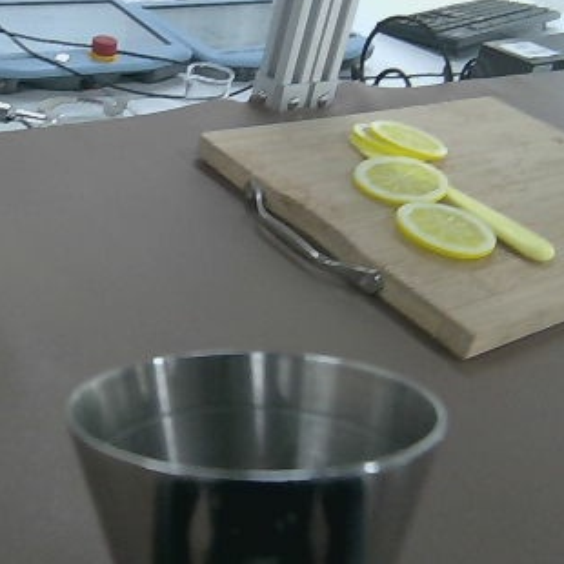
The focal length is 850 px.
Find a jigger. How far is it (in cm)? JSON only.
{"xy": [253, 477], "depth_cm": 16.1}
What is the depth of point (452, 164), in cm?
60.6
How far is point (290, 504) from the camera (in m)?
0.162
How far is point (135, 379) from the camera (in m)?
0.224
